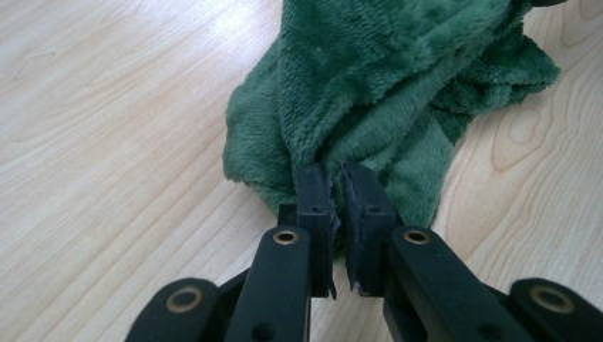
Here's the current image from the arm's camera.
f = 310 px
### What distance separates the surface at (x=94, y=294) from the camera?
14.1 centimeters

### how far away is the surface at (x=369, y=24) from the camera in this shot
9.7 centimeters

### How far away from the viewer does the surface at (x=16, y=143) sit?
18.6 centimeters

### Less than 20 centimeters from the camera: is that where the surface at (x=307, y=257) is? Write 1 for yes and 0 for no.
1

### The surface at (x=59, y=17) and the surface at (x=13, y=238): which is further from the camera?
The surface at (x=59, y=17)

### Give me the range from the camera to the surface at (x=64, y=254).
15.1 centimeters

